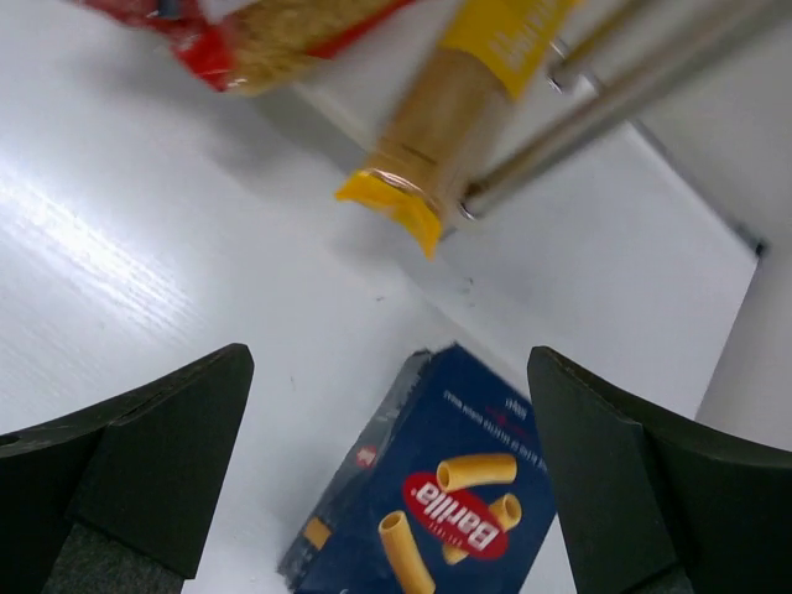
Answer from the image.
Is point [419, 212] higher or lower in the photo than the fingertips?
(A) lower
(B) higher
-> B
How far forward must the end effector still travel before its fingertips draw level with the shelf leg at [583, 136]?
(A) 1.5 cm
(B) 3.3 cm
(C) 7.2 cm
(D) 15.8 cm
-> D
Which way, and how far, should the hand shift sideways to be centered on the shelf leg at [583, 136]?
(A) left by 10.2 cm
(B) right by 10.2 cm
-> B
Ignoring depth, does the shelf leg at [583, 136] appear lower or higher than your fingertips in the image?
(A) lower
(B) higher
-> B
